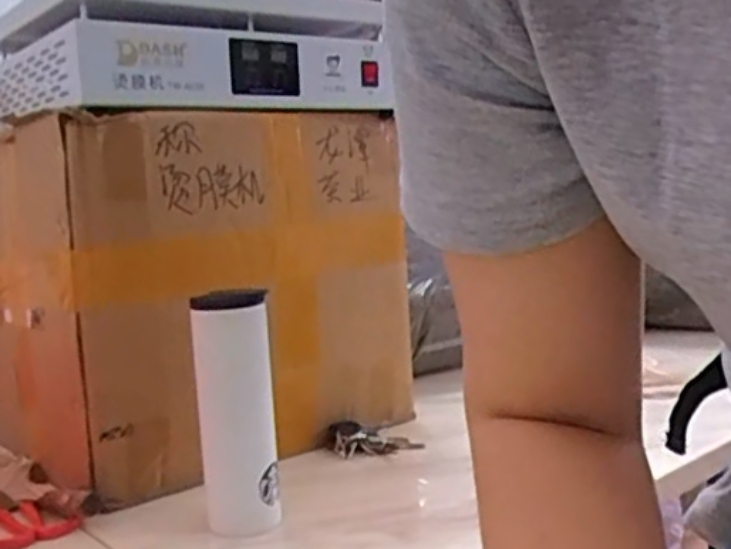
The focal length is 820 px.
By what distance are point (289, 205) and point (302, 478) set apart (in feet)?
0.994

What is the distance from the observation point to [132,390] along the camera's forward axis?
80.0 cm

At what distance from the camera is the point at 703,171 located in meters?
0.220

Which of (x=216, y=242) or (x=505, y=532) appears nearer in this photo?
(x=505, y=532)

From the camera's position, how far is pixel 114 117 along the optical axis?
760 millimetres

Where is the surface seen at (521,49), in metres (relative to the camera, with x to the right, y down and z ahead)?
(0.047, -0.068, 0.247)

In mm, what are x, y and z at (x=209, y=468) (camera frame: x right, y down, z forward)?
(-144, 179, 749)

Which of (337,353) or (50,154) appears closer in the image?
(50,154)

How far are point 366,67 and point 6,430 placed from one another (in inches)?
26.40

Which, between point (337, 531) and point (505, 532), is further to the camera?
point (337, 531)

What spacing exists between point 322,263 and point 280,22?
0.292m

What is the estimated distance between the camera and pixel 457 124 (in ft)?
0.916

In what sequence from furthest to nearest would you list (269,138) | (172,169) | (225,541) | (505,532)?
(269,138) > (172,169) > (225,541) > (505,532)

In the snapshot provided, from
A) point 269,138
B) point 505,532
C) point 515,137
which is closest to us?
point 515,137

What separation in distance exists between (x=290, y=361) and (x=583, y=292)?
619mm

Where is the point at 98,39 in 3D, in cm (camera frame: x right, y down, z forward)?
(-25.4, -22.4, 76.7)

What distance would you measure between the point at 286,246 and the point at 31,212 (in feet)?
0.882

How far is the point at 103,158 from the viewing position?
0.758 m

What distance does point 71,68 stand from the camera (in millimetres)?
772

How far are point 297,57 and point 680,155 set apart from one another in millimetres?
729

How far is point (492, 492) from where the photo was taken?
0.343 m

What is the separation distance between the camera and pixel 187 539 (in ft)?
2.398

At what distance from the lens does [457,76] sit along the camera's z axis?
268mm
